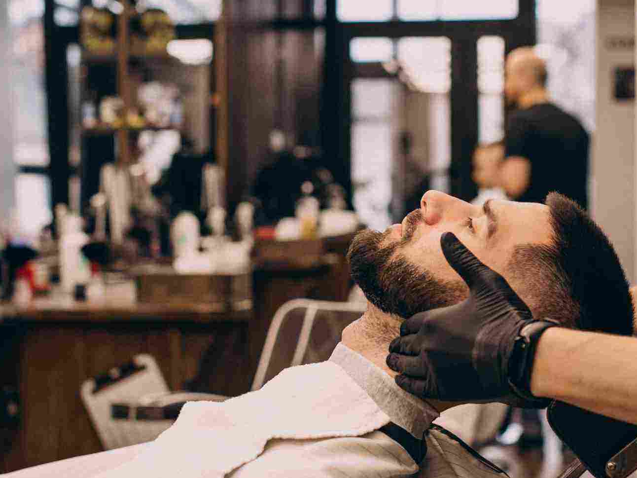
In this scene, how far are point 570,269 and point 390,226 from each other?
24cm

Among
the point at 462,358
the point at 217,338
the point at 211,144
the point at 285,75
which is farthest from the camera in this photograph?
the point at 285,75

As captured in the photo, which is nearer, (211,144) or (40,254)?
(40,254)

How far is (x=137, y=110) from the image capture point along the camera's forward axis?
6.36 m

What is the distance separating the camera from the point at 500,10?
9.36 metres

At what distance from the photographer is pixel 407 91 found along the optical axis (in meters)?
9.54

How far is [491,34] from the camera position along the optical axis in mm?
9318

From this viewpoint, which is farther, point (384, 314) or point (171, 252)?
point (171, 252)

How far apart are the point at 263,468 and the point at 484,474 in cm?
32

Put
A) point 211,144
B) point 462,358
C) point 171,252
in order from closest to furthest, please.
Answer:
point 462,358 < point 171,252 < point 211,144

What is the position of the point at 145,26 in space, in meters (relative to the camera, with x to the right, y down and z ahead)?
(-0.92, -1.13, 6.31)

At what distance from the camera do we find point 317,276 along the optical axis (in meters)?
6.15

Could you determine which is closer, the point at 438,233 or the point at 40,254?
the point at 438,233

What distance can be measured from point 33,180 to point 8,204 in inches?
7.5

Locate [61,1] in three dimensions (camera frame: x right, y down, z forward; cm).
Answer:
(-152, -140, 702)

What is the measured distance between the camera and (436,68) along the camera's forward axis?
9.43 metres

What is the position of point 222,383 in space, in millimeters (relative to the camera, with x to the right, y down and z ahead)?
(-365, 548, 4531)

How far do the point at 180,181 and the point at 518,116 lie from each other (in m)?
2.69

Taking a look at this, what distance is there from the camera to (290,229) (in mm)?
6683

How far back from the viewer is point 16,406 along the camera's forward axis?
4.08m

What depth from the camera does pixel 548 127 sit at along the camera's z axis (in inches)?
190

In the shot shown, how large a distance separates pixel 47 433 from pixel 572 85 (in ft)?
24.4

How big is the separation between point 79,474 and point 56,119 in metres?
5.75
